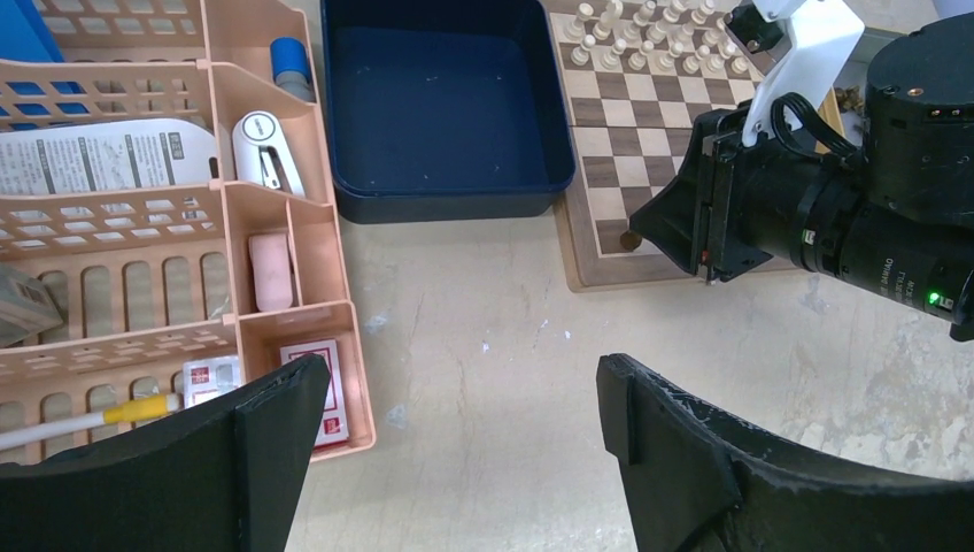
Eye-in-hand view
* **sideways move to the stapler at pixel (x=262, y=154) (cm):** 14.9 left
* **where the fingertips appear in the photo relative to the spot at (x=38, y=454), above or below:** above
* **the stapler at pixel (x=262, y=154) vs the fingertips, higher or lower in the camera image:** higher
